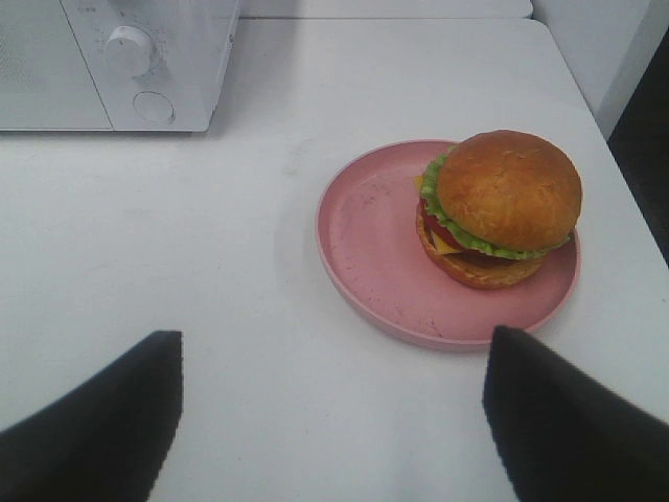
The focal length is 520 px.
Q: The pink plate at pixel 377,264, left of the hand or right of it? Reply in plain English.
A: Relative to the end effector, the pink plate at pixel 377,264 falls on the right.
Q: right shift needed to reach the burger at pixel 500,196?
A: yes
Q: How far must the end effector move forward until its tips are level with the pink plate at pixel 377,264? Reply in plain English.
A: The forward distance from the fingertips along the tool axis to the pink plate at pixel 377,264 is 28.2 cm.
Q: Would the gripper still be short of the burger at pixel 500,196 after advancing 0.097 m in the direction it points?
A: yes
